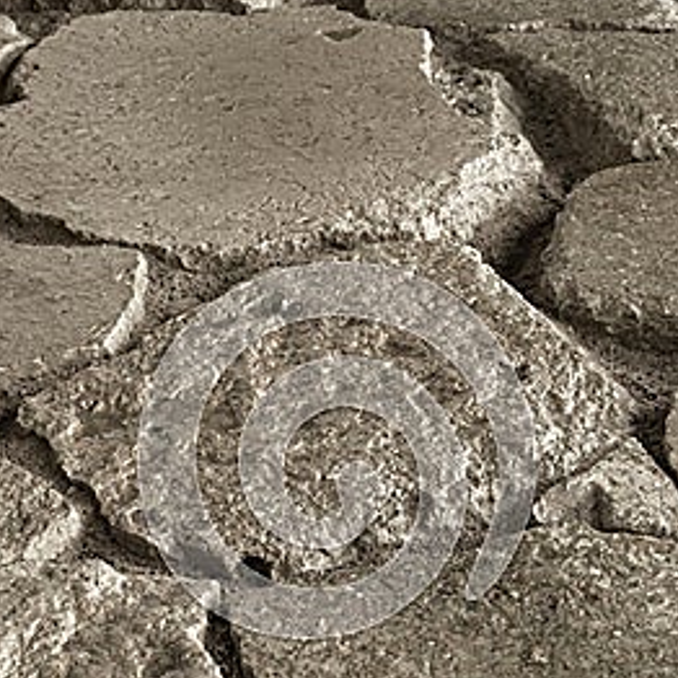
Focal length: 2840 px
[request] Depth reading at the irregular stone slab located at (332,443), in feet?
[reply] The camera is 6.5ft from the irregular stone slab located at (332,443).
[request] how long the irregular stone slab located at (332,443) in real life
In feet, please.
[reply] It's about 1.3ft long.
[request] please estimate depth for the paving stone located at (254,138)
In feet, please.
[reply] That's 7.7ft.
